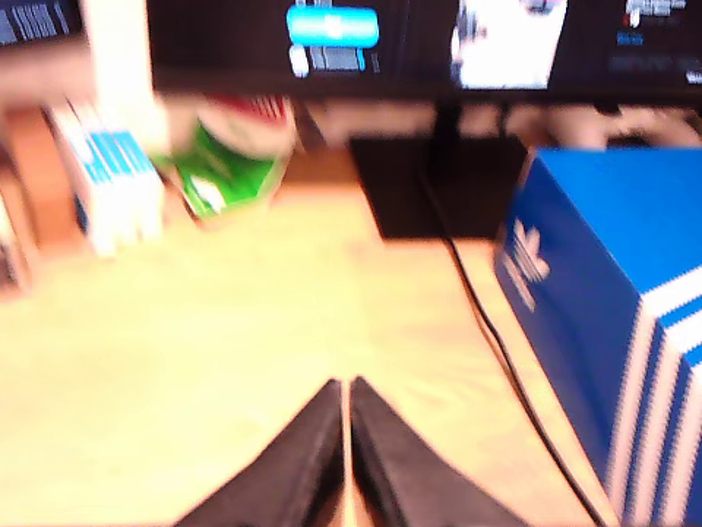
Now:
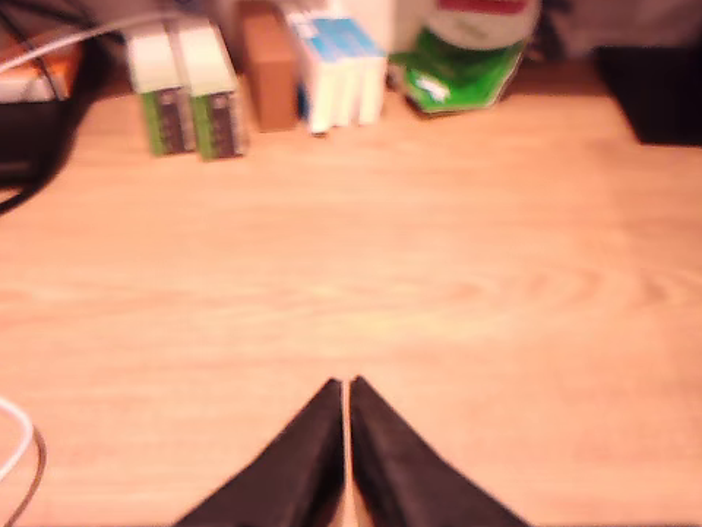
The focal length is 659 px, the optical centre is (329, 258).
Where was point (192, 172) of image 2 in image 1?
out of view
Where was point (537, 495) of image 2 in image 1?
out of view
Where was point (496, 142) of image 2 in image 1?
[268, 251]
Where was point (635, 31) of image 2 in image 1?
[380, 122]
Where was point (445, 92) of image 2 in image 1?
[221, 201]
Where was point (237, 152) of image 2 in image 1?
[20, 294]
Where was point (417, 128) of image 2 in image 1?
[197, 237]
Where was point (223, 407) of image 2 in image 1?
out of view
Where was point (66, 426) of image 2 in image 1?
out of view
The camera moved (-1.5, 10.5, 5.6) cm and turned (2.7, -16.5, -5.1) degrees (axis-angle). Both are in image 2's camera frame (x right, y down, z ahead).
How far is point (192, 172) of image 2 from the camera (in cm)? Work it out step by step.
Match in image 1: out of view, so can't triangulate
Estimated depth ≈ 45.0 cm
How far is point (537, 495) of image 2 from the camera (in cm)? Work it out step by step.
Match in image 1: out of view, so can't triangulate
Estimated depth ≈ 24.7 cm
